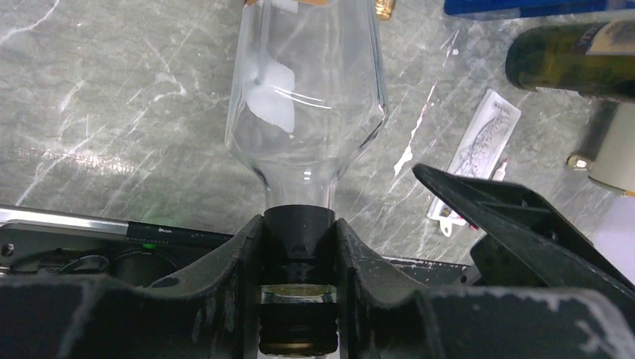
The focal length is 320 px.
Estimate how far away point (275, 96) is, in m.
0.14
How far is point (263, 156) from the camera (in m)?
0.14
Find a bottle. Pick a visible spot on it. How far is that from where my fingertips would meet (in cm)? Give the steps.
Where the fingertips would meet: at (303, 219), depth ~ 14.9 cm
Bottle: at (572, 60), depth ~ 32.4 cm
Ahead = object depth - fingertip depth = 32.4 - 14.9 = 17.5 cm
Right of the fingertips ~ 26.6 cm
Down from the fingertips ~ -14.1 cm
Straight-line distance = sqrt(ahead**2 + right**2 + down**2) = sqrt(17.5**2 + 26.6**2 + (-14.1)**2) = 34.8 cm
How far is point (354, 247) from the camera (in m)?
0.10
